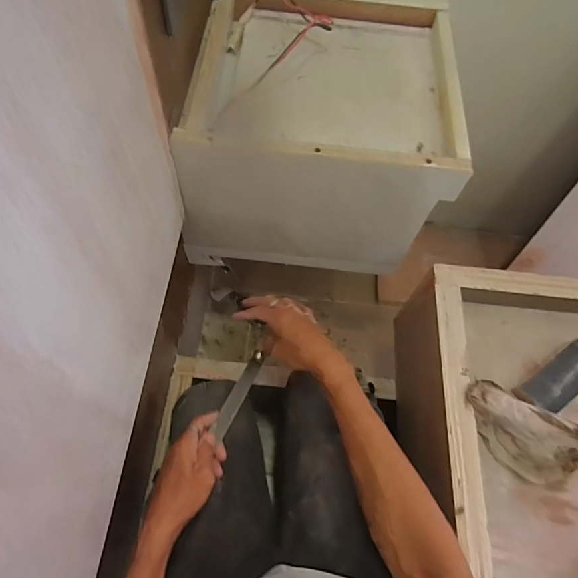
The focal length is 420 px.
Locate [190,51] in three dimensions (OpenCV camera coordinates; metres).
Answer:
(-0.134, -0.321, 0.563)

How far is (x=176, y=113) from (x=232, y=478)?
47.6cm

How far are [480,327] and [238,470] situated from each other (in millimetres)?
393

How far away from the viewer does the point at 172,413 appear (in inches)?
26.17

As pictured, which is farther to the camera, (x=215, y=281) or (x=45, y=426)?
(x=215, y=281)

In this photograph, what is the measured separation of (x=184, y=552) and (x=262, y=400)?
42.4 cm

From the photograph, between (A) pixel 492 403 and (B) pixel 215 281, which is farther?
(B) pixel 215 281

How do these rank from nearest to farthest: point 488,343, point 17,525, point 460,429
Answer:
point 17,525 → point 460,429 → point 488,343

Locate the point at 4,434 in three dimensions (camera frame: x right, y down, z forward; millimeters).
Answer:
(-161, 82, 228)

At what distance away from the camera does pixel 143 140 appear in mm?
403

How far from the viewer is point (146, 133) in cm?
41.0

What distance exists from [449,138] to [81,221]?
458mm

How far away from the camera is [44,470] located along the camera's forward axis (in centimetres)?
27.6

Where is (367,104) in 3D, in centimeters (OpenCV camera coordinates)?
(11.4, -26.9, 61.9)

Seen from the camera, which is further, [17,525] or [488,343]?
[488,343]

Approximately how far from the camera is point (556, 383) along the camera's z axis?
55.8 cm

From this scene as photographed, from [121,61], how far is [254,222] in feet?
1.072

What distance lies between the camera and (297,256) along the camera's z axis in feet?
2.245

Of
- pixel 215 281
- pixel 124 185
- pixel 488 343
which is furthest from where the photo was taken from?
pixel 215 281

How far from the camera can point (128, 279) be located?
1.315 feet

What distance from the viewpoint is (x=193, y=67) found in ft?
1.865

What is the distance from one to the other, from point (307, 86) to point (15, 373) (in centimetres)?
55.1

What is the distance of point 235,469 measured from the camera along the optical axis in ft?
1.849
